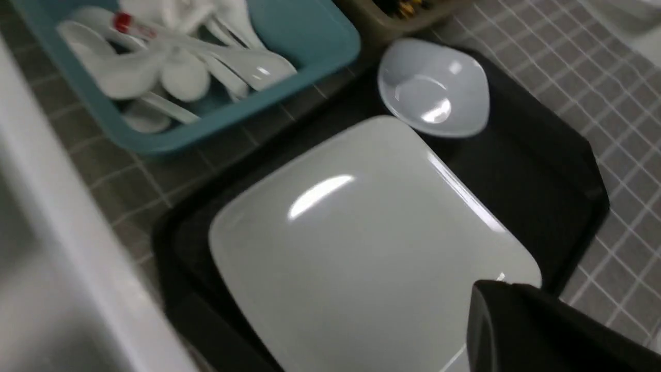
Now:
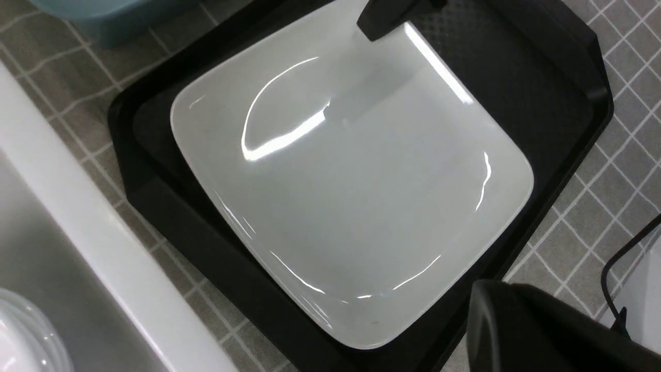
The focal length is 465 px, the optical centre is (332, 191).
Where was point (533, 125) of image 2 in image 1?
[539, 223]
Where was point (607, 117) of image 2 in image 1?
[603, 213]
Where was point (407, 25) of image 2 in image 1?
[419, 137]
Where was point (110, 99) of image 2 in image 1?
[158, 214]
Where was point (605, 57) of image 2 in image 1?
[600, 160]
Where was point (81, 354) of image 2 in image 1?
out of view
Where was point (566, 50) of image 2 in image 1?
[564, 155]
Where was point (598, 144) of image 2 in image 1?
[598, 238]
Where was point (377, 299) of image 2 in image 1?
out of view
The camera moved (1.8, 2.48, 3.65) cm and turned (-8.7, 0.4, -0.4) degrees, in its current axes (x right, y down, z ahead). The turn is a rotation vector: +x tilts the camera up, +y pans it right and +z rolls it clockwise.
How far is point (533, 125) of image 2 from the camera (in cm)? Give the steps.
Same point in image 1: (539, 223)
Lens distortion: small
Corrected for the turn = (539, 223) rotated by (8.7, -0.4, 0.4) degrees = (535, 154)
Disparity in y = 154 - 125 = 29 px
Pixels from centre = 154 - 191 = -37 px
Depth = (focal length · move down - pixels from centre · move ahead) / disparity = (465 · 2.48 - (-37) · 3.65) / 29 = (1153.2 - (-135.05)) / 29 = 1288.25 / 29 = 44.4 cm
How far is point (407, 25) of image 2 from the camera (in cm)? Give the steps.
Same point in image 1: (419, 137)
Lens distortion: small
Corrected for the turn = (419, 137) rotated by (8.7, -0.4, 0.4) degrees = (419, 64)
Disparity in y = 64 - 25 = 39 px
Pixels from centre = 64 - 191 = -127 px
Depth = (focal length · move down - pixels from centre · move ahead) / disparity = (465 · 2.48 - (-127) · 3.65) / 39 = (1153.2 - (-463.55)) / 39 = 1616.75 / 39 = 41.5 cm
